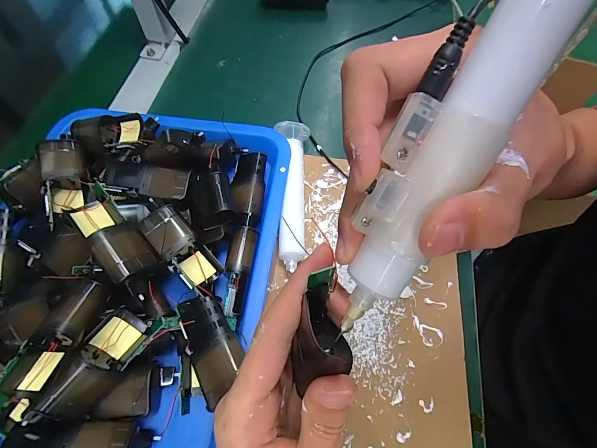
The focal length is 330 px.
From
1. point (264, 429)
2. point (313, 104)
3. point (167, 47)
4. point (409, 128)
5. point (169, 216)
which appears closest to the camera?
point (409, 128)

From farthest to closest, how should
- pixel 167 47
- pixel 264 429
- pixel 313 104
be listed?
pixel 167 47 → pixel 313 104 → pixel 264 429

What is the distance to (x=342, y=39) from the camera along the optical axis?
0.497 metres

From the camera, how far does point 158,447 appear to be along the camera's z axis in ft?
0.819

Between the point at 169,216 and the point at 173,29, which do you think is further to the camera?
the point at 173,29

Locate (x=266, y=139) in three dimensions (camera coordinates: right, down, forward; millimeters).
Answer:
(-35, -91, 355)

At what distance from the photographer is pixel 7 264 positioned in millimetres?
268

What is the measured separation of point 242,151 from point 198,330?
19.2cm

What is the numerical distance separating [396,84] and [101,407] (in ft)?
0.962

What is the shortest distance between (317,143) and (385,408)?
0.284m

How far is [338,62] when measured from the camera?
0.466 meters

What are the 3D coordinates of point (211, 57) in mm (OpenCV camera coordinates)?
(-126, -243, 477)

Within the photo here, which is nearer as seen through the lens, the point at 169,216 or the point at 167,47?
the point at 169,216

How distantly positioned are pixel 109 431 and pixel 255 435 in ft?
0.524

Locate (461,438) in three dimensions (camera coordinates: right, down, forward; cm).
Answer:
(12.9, 17.0, 26.0)

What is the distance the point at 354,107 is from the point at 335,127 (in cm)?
32.0

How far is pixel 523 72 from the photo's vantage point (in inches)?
4.12

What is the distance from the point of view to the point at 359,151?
118 millimetres

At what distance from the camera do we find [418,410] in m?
0.267

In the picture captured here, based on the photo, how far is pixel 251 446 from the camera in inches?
5.43

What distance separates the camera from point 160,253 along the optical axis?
10.74 inches

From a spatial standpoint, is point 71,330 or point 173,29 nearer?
point 71,330

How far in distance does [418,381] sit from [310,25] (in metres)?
0.523
